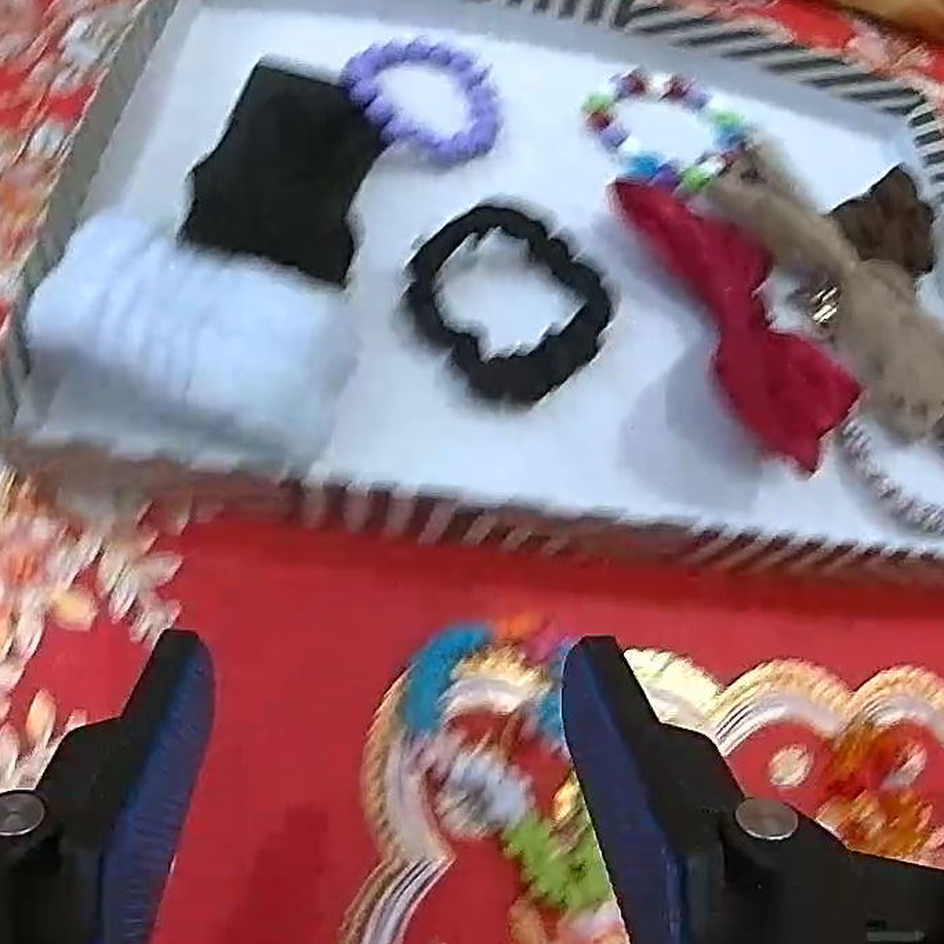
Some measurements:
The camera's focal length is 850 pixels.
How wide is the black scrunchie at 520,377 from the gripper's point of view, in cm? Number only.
5.9
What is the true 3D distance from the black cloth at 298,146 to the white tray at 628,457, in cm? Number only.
13.0
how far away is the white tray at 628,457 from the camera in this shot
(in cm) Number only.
24.2
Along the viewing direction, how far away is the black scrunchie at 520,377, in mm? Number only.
238
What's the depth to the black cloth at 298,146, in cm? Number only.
22.8
